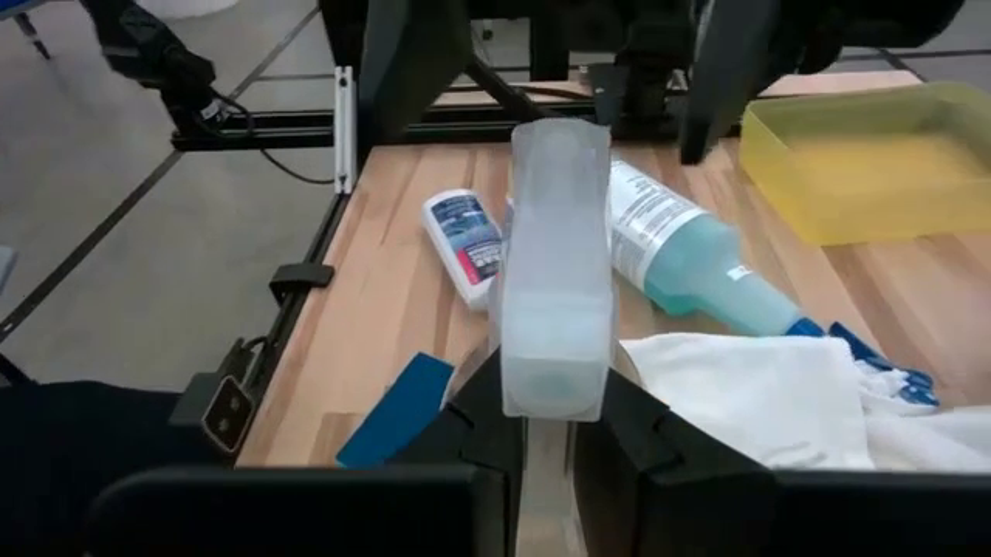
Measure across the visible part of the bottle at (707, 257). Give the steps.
Physical span ≈ 8.2 cm
Edge pixels: (670, 313), (728, 227)
Span in the image = √((728 - 670)² + (313 - 227)²) = 104 px
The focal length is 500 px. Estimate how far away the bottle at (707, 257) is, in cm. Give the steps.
Depth = focal length · physical span / span in the image = 500 · 8.2 / 104 = 39.4 cm
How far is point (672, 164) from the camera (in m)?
0.608
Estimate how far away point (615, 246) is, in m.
0.435
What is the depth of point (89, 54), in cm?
336.5
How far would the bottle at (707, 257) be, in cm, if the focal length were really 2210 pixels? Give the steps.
Depth = focal length · physical span / span in the image = 2210 · 8.2 / 104 = 174.2 cm
